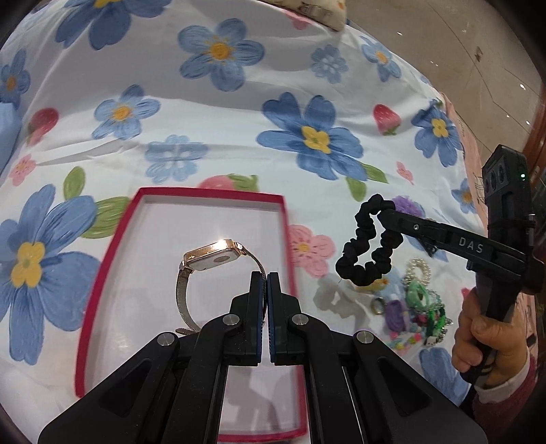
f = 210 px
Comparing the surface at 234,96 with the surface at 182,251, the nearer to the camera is the surface at 182,251.
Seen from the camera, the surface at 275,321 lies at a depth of 79mm.
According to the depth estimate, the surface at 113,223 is 234mm from the camera.
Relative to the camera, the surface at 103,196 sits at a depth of 248mm.
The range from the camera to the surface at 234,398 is 143mm.
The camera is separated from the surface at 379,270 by 194mm.
